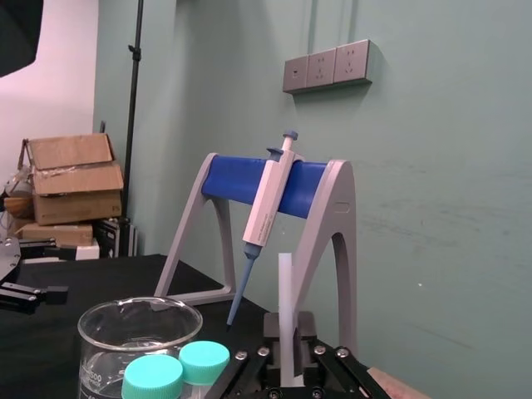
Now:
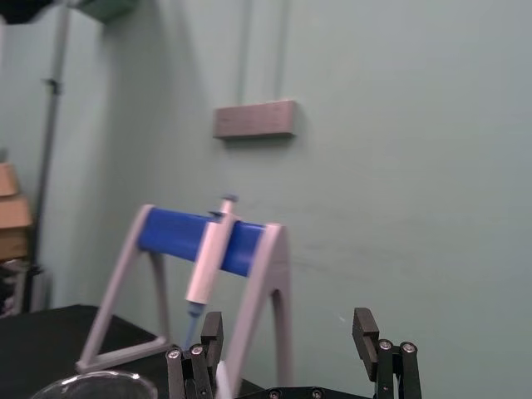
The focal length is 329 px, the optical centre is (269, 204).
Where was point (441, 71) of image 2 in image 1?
out of view
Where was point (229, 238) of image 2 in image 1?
[287, 176]
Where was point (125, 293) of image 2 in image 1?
[201, 250]
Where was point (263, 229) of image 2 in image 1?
[324, 166]
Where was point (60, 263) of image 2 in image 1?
[147, 223]
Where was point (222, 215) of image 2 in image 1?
[280, 153]
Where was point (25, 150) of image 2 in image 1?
[118, 121]
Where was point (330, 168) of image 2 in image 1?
[411, 115]
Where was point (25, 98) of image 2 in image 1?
[117, 73]
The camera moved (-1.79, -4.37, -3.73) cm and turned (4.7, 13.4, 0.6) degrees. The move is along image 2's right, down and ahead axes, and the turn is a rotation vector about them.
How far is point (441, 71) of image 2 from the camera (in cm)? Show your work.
Same point in image 1: out of view, so can't triangulate
Estimated depth ≈ 66.9 cm
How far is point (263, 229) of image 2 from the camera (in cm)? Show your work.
Same point in image 1: (324, 166)
Lens distortion: small
Without the rotation = (324, 166) rotated by (-4.7, -13.4, -0.6) degrees = (246, 193)
Disparity in y = 193 − 229 = -36 px
Pixels from centre = 193 − 204 = -11 px
Depth = (focal length × move down − pixels from centre × move ahead) ÷ disparity = (329 × (-4.37) − (-11) × (-3.73)) ÷ (-36) = (-1437.73 − 41.03) ÷ (-36) = -1478.76 ÷ (-36) = 41.1 cm
